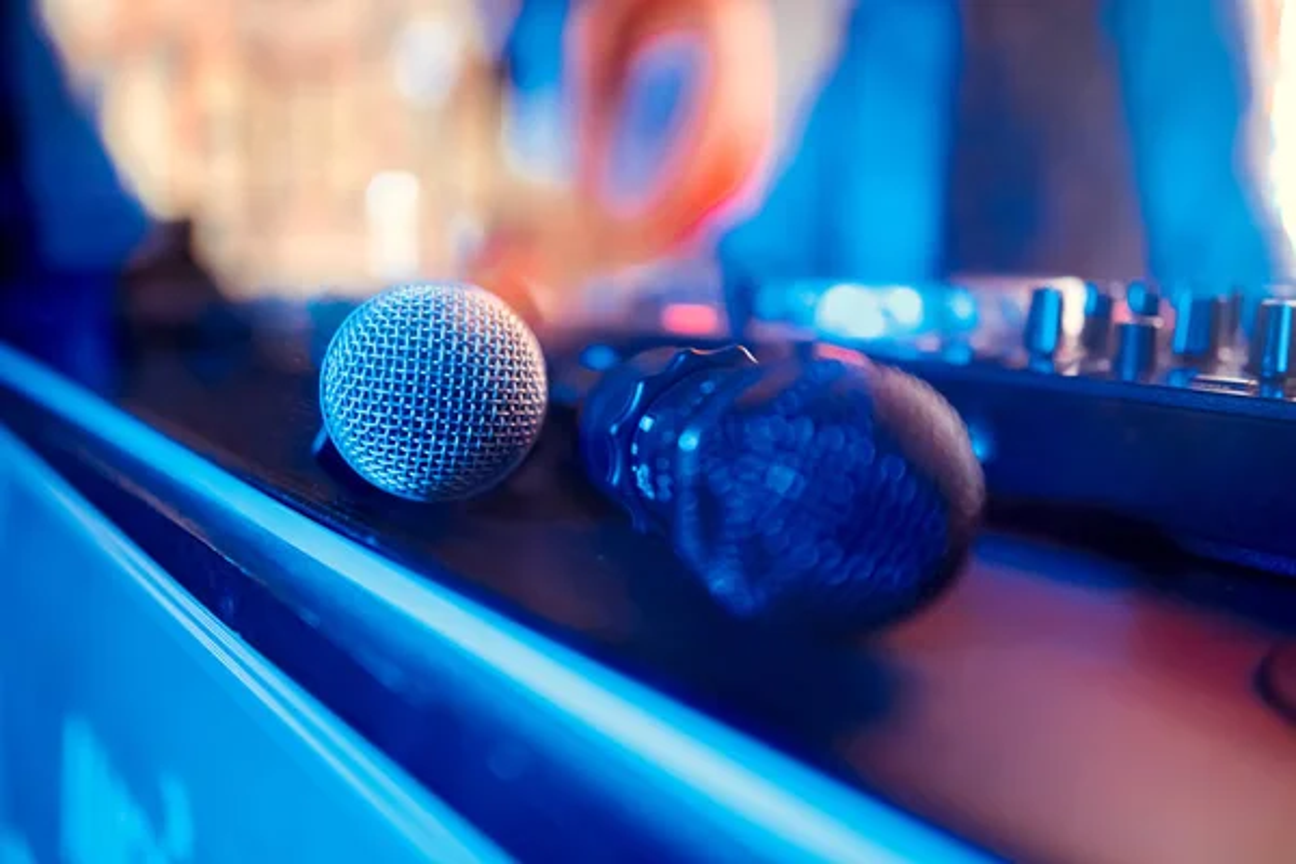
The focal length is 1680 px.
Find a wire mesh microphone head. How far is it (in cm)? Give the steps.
Location: (433, 392)
Edges: (320, 398), (547, 385)
Size in the image = sqrt((547 - 320)^2 + (398 - 385)^2) = 227 px
Physical size: about 5.2 cm
Depth = focal length * physical size / size in the image = 1680 * 5.2 / 227 = 38.5 cm
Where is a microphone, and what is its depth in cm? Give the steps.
Location: (791, 482)
Edges: (584, 413), (968, 538)
Size in the image = sqrt((968 - 584)^2 + (538 - 413)^2) = 404 px
Physical size: about 7.3 cm
Depth = focal length * physical size / size in the image = 1680 * 7.3 / 404 = 30.4 cm
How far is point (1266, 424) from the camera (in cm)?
35.8
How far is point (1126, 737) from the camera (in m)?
0.29
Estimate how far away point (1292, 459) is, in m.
0.35
